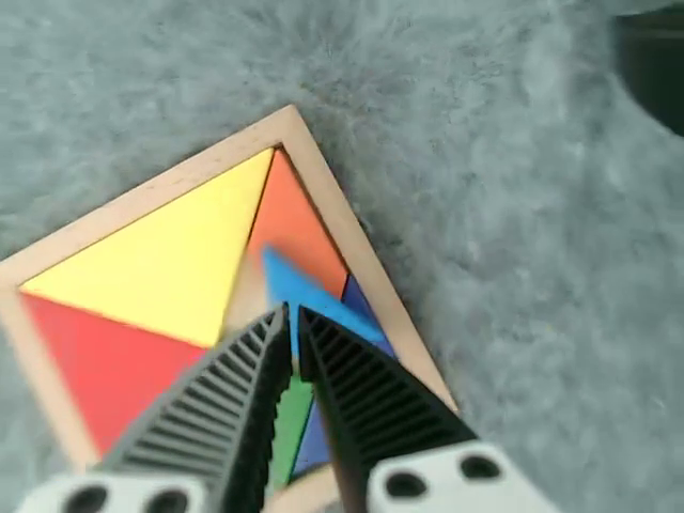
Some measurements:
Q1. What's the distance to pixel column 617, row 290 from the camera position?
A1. 152 millimeters

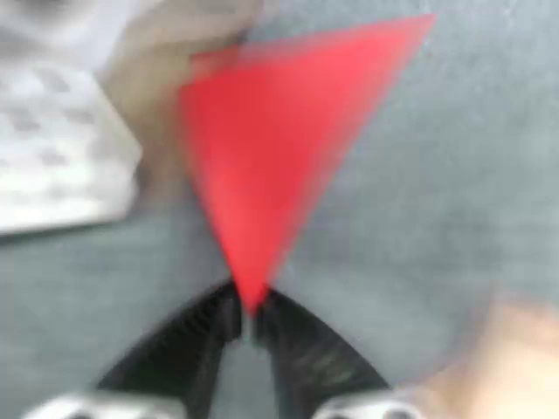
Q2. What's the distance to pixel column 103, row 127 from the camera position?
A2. 118 millimeters

